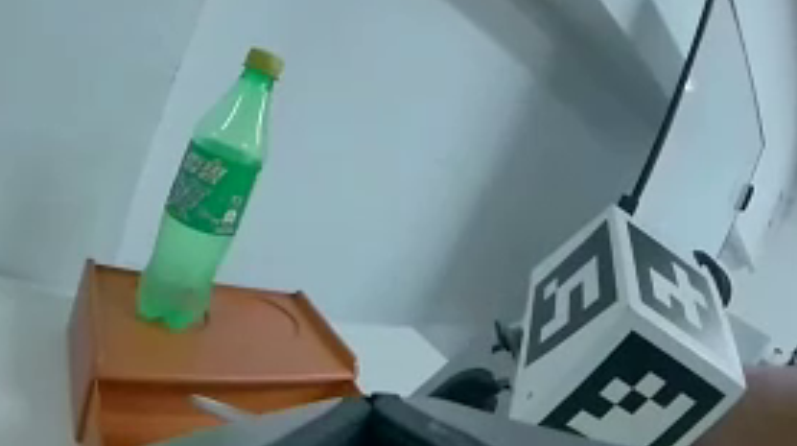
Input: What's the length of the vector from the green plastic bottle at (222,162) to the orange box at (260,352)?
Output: about 17.7 centimetres
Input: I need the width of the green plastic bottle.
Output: about 5.7 centimetres
